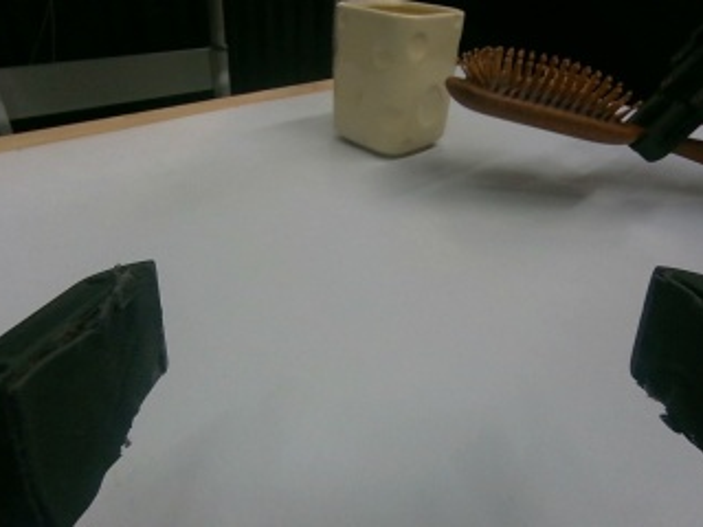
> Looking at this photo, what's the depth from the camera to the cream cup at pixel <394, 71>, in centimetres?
About 35.9cm.
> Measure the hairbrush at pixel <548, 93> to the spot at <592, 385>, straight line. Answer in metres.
Looks like 0.208m.
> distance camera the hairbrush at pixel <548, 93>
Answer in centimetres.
That's 32.5cm.
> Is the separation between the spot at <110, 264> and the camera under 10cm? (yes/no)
No
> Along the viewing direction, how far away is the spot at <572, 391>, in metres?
I'd say 0.206m.
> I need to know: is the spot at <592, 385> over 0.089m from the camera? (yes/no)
Yes
